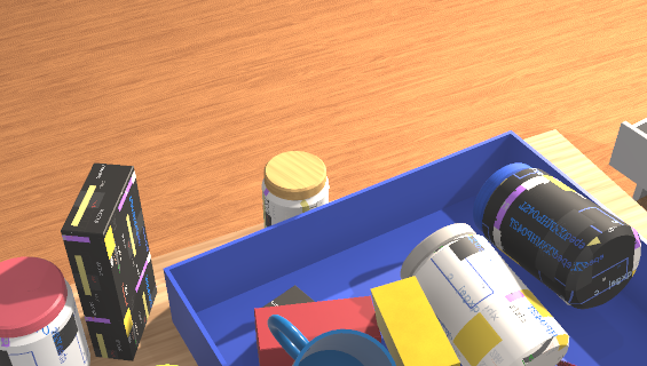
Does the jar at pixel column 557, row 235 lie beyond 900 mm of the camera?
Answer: no
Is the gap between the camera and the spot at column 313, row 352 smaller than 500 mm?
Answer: no
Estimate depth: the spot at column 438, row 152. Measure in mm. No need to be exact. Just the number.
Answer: 2156
